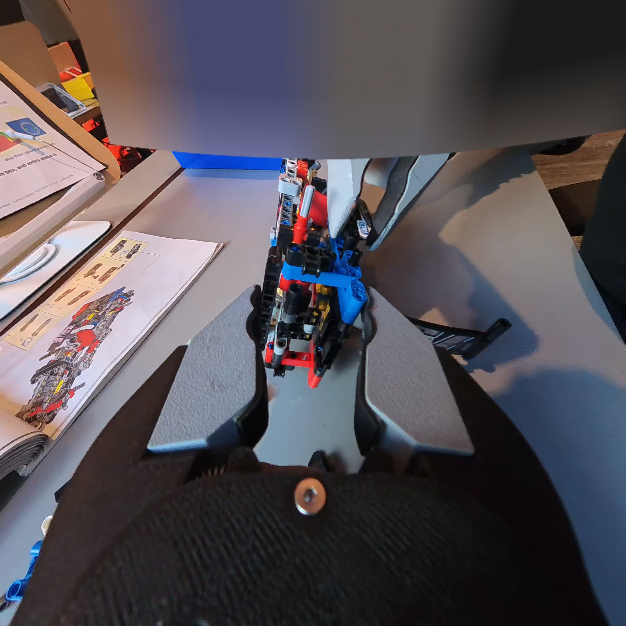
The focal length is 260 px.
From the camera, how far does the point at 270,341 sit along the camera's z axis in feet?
0.519

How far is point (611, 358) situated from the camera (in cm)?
16.6

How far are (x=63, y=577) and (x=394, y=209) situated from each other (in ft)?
0.553

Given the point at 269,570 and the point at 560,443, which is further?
the point at 560,443

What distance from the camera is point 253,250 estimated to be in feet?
1.041

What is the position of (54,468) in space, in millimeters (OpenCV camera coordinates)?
(-193, 116, 196)

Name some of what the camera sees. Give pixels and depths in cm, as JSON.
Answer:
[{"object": "lego model", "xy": [305, 305], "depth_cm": 13.5}, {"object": "open instruction booklet", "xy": [101, 321], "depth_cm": 28.5}, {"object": "grey table", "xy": [220, 203], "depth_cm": 41.4}]

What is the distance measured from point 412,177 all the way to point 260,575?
6.54 inches

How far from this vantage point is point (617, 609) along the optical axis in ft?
0.355

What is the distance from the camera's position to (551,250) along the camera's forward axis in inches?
8.93

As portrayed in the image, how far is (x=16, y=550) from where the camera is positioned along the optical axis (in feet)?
0.550

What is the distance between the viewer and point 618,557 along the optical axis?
0.117m

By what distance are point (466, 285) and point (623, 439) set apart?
5.04 inches

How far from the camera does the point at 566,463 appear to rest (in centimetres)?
14.0

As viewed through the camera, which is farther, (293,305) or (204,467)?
(293,305)

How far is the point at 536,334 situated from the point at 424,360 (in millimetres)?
156

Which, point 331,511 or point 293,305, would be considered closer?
point 331,511

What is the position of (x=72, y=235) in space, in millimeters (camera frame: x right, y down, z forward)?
(-407, -132, 445)
